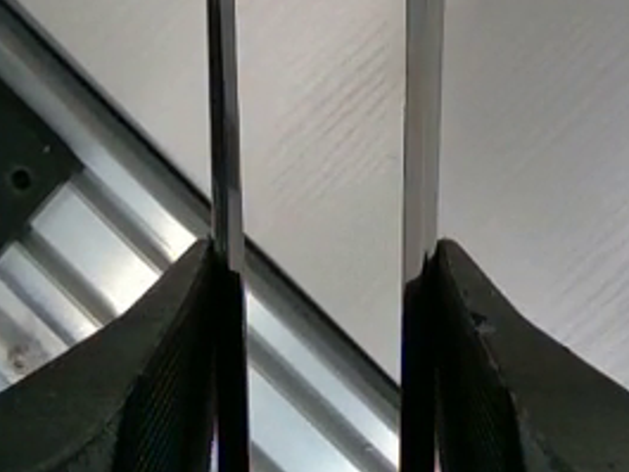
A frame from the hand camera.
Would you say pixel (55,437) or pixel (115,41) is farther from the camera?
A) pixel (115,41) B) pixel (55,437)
A)
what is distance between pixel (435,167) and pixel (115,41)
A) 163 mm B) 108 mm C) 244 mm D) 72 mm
B)
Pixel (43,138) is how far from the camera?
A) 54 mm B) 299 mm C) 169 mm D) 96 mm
B)
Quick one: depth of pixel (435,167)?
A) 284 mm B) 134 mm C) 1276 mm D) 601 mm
A)
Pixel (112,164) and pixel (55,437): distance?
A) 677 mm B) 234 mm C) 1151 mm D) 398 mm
B)
